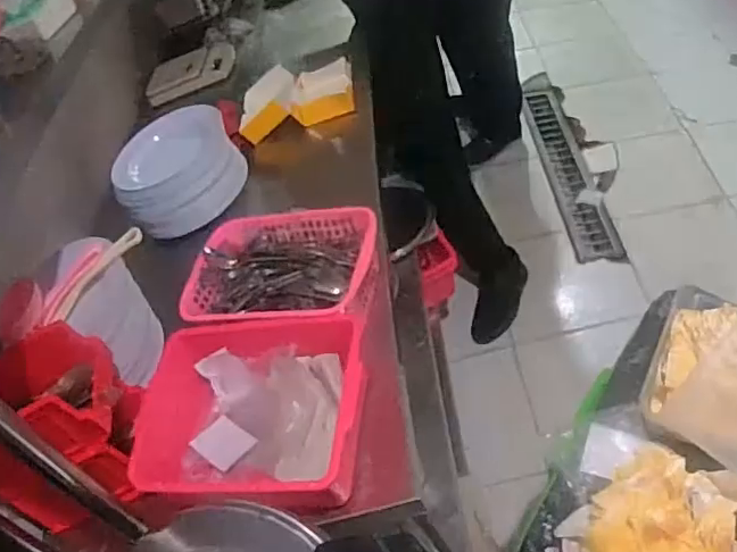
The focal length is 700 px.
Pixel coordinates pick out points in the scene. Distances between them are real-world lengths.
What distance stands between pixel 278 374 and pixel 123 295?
280 millimetres

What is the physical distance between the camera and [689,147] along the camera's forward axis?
7.891 ft

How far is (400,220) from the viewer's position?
5.736ft

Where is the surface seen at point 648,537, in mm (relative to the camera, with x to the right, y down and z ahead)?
(281, 268, 637)

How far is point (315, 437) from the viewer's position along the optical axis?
0.896 m

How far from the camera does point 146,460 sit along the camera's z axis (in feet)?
2.753

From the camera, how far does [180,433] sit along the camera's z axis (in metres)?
0.914

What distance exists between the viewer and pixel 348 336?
33.84 inches

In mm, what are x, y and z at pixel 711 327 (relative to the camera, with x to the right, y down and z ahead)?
(418, 58, 783)

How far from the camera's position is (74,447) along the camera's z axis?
770 mm

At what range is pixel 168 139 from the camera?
4.266ft

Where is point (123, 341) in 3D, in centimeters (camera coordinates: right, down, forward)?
(-36.8, 8.0, 99.2)

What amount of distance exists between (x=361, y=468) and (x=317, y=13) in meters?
1.474

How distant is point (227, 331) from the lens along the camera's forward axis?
988mm
